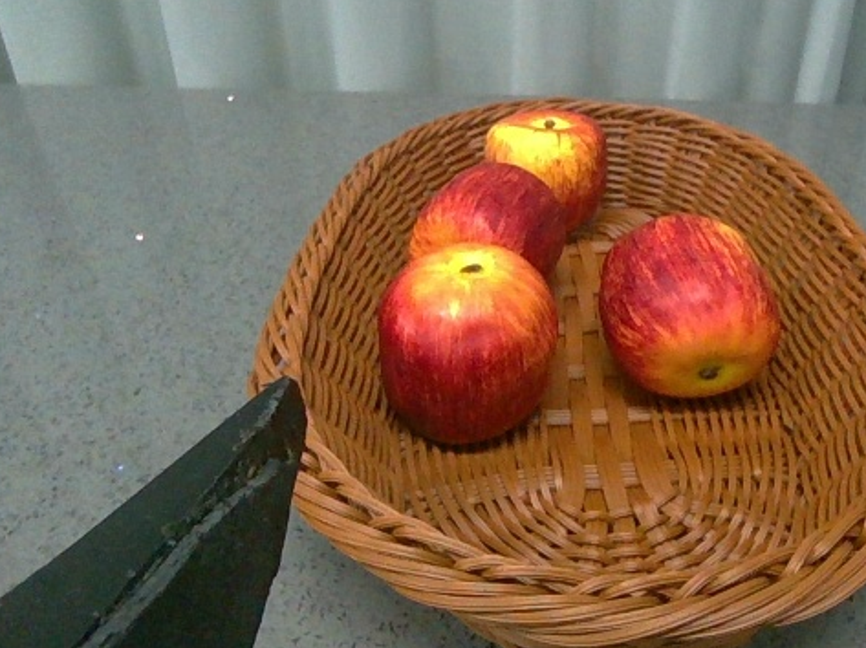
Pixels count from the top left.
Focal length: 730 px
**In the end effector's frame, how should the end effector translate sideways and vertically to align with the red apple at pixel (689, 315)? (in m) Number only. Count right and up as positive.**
[0.049, -0.089]

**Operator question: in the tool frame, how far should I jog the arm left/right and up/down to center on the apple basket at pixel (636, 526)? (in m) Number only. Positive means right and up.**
[0.027, -0.140]

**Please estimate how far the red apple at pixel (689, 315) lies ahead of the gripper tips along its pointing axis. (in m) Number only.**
0.139

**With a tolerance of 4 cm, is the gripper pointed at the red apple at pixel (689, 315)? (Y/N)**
N

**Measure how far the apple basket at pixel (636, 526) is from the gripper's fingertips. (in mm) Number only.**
167

